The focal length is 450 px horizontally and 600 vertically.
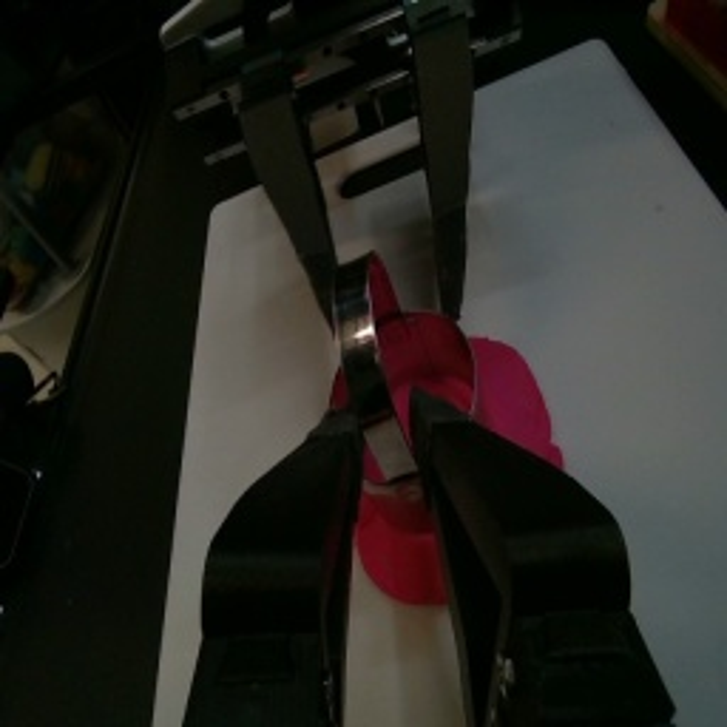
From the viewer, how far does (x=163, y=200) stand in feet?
1.239

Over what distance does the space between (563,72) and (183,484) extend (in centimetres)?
29.8

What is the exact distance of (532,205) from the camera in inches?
9.50

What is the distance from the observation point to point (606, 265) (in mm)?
210

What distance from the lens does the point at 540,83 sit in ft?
0.941

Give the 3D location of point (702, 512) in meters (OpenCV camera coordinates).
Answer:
(0.119, 0.039, 0.153)

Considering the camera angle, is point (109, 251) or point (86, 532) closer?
point (86, 532)

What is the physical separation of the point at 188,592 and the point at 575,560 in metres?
0.182

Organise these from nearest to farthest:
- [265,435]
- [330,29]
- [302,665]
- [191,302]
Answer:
[302,665]
[330,29]
[265,435]
[191,302]

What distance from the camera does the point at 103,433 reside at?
0.269 meters

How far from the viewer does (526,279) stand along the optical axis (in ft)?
0.725

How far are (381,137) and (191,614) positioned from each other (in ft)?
0.825

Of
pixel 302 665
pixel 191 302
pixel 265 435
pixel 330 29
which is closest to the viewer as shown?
pixel 302 665

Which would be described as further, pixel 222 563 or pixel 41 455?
pixel 41 455

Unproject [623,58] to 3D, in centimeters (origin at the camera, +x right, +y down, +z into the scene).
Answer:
(16.4, -14.3, 27.4)

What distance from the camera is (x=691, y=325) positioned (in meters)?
0.184

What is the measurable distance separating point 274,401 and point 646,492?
170mm

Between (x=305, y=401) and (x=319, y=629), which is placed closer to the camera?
(x=319, y=629)

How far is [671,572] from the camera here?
14.8 centimetres

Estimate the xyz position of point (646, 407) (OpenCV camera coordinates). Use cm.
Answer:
(11.3, 1.3, 17.5)

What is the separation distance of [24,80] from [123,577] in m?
0.499

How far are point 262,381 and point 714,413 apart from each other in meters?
0.204

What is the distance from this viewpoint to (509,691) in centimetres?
7.4
